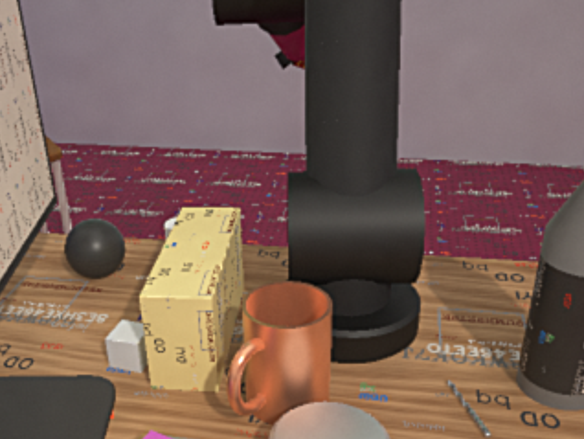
The box at 193,300 and the bottle at 583,285 are 11.2 inches apart.
Looking through the camera, the box at 193,300 is about 21.5 inches away.
The range from the camera to the spot at 546,373 is 22.2 inches.
Of the spot at 292,41 and the spot at 272,315, the one with the larger depth is the spot at 292,41.
The bottle at 583,285 has a depth from the camera of 20.6 inches.
The spot at 261,294 and the spot at 13,307 sit about 12.1 inches from each other.
From where the picture was taken, the spot at 261,294 is about 22.1 inches away.
